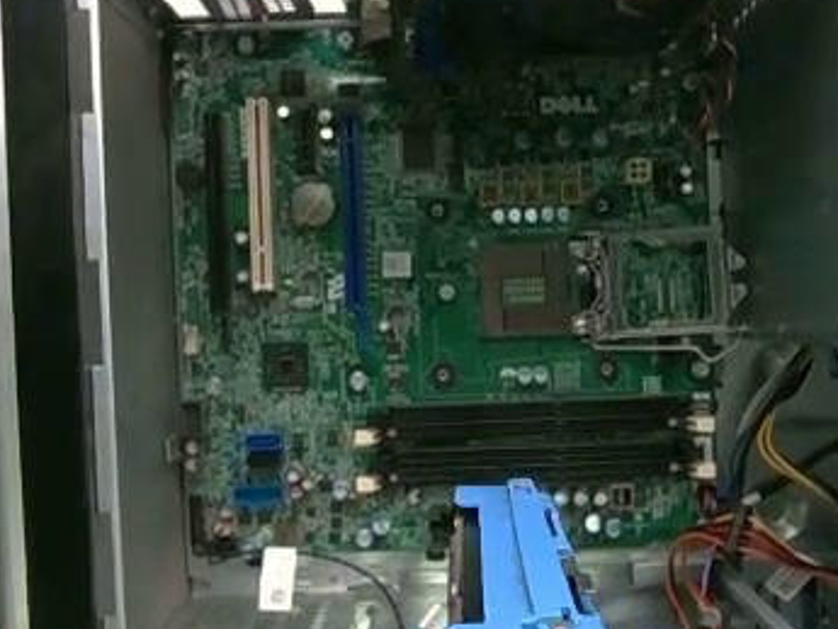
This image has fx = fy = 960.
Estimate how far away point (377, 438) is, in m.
0.430
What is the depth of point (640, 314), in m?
0.442
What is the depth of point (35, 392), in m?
0.284
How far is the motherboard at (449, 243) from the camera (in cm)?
44.1
